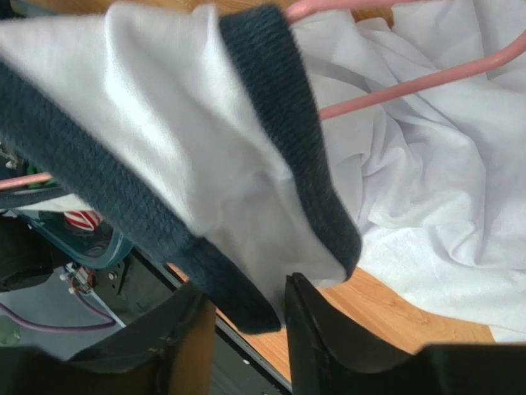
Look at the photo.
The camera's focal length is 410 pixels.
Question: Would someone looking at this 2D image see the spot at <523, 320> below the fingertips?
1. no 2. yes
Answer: 2

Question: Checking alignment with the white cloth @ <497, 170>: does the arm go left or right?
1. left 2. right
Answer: 2

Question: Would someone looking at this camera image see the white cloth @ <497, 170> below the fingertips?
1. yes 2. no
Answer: 2

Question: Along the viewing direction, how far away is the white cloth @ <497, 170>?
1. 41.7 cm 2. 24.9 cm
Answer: 2

